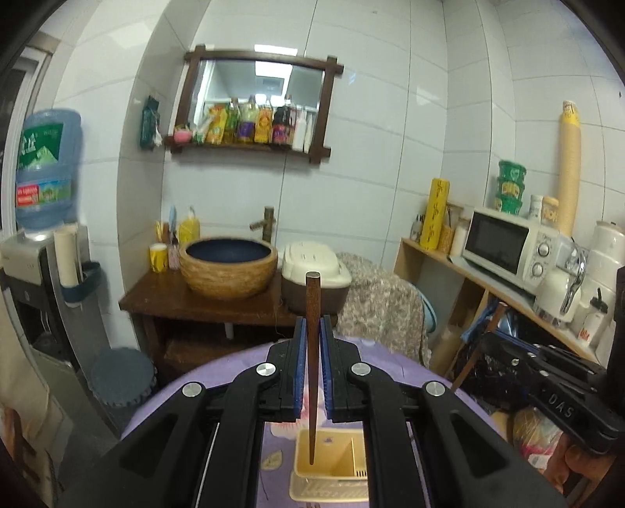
1. Can you tell how far the wooden washstand near (175, 296) is from the camera? Use a full sentence.
The distance between the lens and the wooden washstand near (175, 296) is 74.7 centimeters.
2. Figure out the depth difference between the microwave near (504, 245) and the closer point at (287, 428)
Use a full sentence.
Measured from the camera, the microwave near (504, 245) sits behind the point at (287, 428) by 34.7 centimeters.
3. closest to cam between the cream utensil holder near (332, 460) and the woven basin near (229, 266)? Use a full sentence.
Of the cream utensil holder near (332, 460) and the woven basin near (229, 266), the one in front from the camera's view is the cream utensil holder.
4. Measure the straight-line distance from the wooden washstand near (175, 296) to the point at (208, 258). Use a full sentence.
Taking depth into account, the wooden washstand near (175, 296) and the point at (208, 258) are 23.7 centimeters apart.
5. Tell which is farther away: the point at (127, 387) or the point at (244, 220). Use a full sentence.
Out of the point at (127, 387) and the point at (244, 220), the one further from the camera is the point at (244, 220).
6. So is the point at (208, 258) further from the camera than 160 centimeters, would you say? Write 1 for yes and 0 for no.
0
7. What's the distance to the point at (249, 163) from the camera position? Use a full sentence.
The point at (249, 163) has a depth from the camera of 100.8 centimeters.
